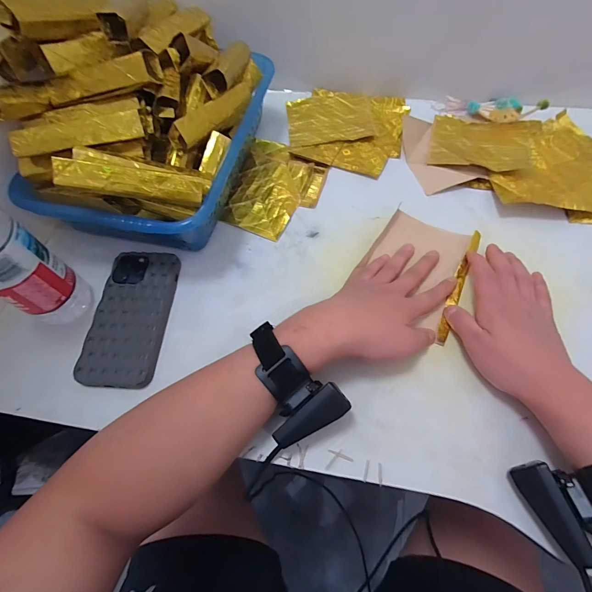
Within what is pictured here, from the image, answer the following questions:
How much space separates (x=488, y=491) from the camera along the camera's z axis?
29.7 cm

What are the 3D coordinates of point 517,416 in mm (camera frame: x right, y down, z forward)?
(212, 115, 322)

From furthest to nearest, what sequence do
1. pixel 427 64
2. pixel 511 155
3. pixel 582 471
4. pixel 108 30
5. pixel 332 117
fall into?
pixel 427 64 > pixel 332 117 > pixel 511 155 > pixel 108 30 > pixel 582 471

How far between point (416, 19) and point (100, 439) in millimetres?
806

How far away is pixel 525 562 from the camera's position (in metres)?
0.47

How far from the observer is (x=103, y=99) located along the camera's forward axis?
36.6 centimetres

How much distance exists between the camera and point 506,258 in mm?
382

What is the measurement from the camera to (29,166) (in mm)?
364

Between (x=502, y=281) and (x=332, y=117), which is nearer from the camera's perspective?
(x=502, y=281)

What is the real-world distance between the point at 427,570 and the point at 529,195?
531 mm

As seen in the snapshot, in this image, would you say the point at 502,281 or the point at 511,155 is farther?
the point at 511,155

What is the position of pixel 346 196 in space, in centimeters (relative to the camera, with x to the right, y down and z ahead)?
(7.0, -13.7, 46.2)

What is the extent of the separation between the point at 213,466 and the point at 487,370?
25.9 cm

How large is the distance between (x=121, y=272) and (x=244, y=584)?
44.5 centimetres

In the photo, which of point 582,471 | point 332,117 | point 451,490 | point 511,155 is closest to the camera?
point 582,471

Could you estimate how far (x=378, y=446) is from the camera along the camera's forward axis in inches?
12.42

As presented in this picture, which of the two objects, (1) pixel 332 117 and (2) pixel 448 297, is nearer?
(2) pixel 448 297

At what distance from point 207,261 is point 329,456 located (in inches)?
10.34

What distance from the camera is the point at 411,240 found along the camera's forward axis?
0.42m

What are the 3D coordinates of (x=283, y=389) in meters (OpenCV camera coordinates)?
(-0.011, 0.079, 0.282)

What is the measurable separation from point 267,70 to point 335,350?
41.0cm

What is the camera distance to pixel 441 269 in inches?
15.73

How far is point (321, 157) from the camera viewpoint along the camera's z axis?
0.49 meters
